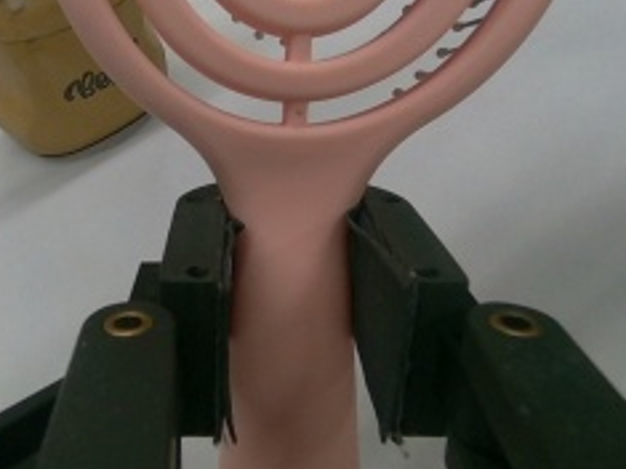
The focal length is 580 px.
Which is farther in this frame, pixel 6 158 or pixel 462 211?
pixel 6 158

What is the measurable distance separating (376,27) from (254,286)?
0.251 metres

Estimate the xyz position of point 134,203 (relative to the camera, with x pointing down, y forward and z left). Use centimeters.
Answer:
(-1.3, 23.1, 7.4)

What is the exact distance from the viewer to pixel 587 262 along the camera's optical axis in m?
0.208

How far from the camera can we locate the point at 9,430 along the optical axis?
0.063 meters

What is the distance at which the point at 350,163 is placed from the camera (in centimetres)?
8.6

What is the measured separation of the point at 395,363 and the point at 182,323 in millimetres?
29

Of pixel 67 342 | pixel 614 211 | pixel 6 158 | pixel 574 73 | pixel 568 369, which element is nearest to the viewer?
pixel 568 369

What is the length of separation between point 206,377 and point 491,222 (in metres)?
0.164

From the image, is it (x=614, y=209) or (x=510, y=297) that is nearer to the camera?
(x=510, y=297)

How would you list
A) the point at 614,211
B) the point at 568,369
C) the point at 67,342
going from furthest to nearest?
the point at 614,211
the point at 67,342
the point at 568,369

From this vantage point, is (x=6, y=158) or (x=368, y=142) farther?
(x=6, y=158)

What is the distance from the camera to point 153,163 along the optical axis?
246mm

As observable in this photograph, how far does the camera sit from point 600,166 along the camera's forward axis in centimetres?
23.5

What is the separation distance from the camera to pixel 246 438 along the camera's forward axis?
0.094 metres

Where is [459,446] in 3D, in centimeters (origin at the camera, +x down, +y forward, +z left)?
(2.7, 7.9, -1.8)

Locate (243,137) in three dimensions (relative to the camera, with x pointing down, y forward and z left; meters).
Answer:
(-0.014, 0.081, 0.010)

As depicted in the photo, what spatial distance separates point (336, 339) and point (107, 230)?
0.512 feet

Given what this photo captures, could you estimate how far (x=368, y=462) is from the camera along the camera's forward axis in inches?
6.62

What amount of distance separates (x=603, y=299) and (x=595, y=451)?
0.157m

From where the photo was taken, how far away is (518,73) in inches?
10.80

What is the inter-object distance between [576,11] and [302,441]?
28.7 centimetres

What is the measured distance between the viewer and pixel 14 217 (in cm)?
22.9
